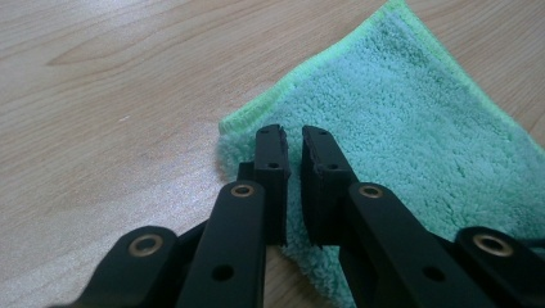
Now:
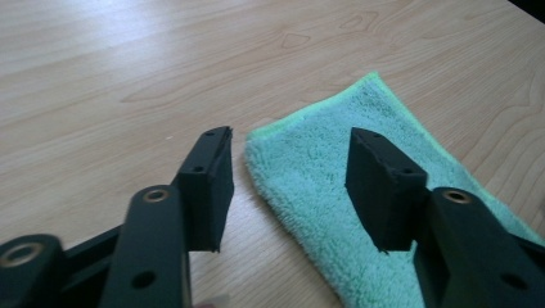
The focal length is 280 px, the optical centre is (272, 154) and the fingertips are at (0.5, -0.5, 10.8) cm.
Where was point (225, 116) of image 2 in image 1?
[207, 81]
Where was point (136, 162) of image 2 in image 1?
[76, 160]
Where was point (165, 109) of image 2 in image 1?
[117, 75]
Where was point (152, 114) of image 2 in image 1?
[97, 84]
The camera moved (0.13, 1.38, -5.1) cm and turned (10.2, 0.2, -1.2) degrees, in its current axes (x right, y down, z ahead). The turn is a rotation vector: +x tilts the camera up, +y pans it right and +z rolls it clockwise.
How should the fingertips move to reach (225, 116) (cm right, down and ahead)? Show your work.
Same point in image 1: (207, 81)
Lens distortion: small
With the camera's turn undone = (207, 81) rotated by (-10.2, -0.2, 1.2) degrees = (209, 131)
Shift in x = 209 - 225 = -16 px
Pixels from centre = 209 - 272 = -63 px
Depth = (focal length * move right - pixels from centre * move ahead) / shift = (280 * 0.13 - (-63) * (-5.1)) / (-16) = (36.4 - 321.3) / (-16) = -284.9 / (-16) = 17.8 cm
Right of the camera = (x - centre x) * depth / focal length = (225 - 272) * 17.8 / 280 = -3.0 cm
Down from the camera = (y - centre y) * depth / focal length = (116 - 154) * 17.8 / 280 = -2.4 cm
From the fingertips = (right, down, depth) - fingertips = (-3.0, -2.4, 17.8) - (0.5, -0.5, 10.8) = (-3.5, -1.9, 7.0) cm
Is that point where the fingertips would close? no
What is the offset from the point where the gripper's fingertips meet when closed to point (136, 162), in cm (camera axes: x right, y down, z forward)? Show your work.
Same point in image 1: (76, 160)
Lens distortion: small
With the camera's turn undone = (76, 160) rotated by (-10.2, -0.2, 1.2) degrees = (70, 206)
Shift in x = 70 - 136 = -66 px
Pixels from centre = 70 - 272 = -202 px
Depth = (focal length * move right - pixels from centre * move ahead) / shift = (280 * 0.13 - (-202) * (-5.1)) / (-66) = (36.4 - 1030.2) / (-66) = -993.8 / (-66) = 15.1 cm
Right of the camera = (x - centre x) * depth / focal length = (136 - 272) * 15.1 / 280 = -7.3 cm
Down from the camera = (y - centre y) * depth / focal length = (162 - 154) * 15.1 / 280 = 0.4 cm
From the fingertips = (right, down, depth) - fingertips = (-7.3, 0.4, 15.1) - (0.5, -0.5, 10.8) = (-7.8, 0.9, 4.3) cm
Is that point where the fingertips would close? no
